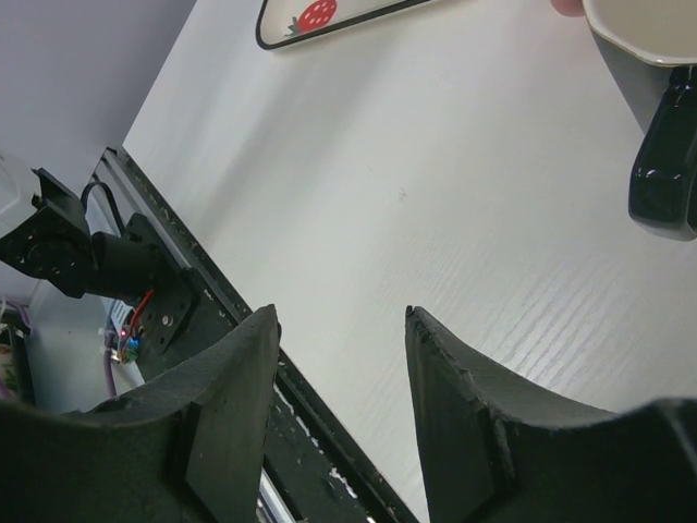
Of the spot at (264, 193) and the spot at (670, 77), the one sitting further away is the spot at (264, 193).
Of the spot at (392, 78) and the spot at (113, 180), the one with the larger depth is the spot at (113, 180).
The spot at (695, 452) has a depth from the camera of 0.032 meters.
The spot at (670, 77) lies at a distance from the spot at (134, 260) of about 0.446 meters.
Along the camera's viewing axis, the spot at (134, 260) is 0.458 meters out.
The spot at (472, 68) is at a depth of 0.307 meters.
